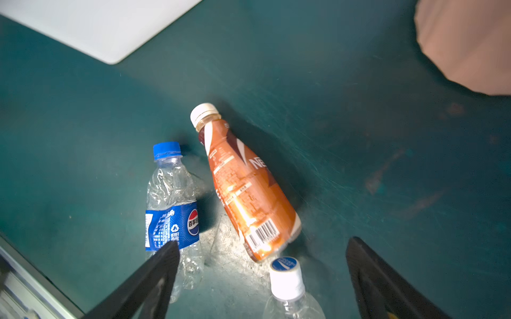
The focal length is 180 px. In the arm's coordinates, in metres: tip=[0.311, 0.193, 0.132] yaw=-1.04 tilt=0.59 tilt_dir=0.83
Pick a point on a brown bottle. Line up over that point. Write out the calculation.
Brown bottle: pixel (246, 188)
Going straight down, the gripper lands at: (267, 218)
Offset right in the image: about -0.019 m
Offset up in the image: about 0.024 m
Image right, in the arm's axes = (cos(yaw), sin(yaw)) = (cos(-1.04), sin(-1.04)) = (0.506, -0.862)
Image up, in the arm's axes = (-sin(yaw), cos(yaw)) = (0.862, 0.506)
Move = offset right * image right + offset up * image up = -0.019 * (0.506, -0.862) + 0.024 * (0.862, 0.506) = (0.011, 0.029) m
Target = tip + move = (0.311, 0.193) + (0.011, 0.029) = (0.322, 0.222) m
Length of the move = sqrt(0.011^2 + 0.029^2) = 0.031 m
Lined up before moving (within 0.02 m)? 0.031 >= 0.02, so no
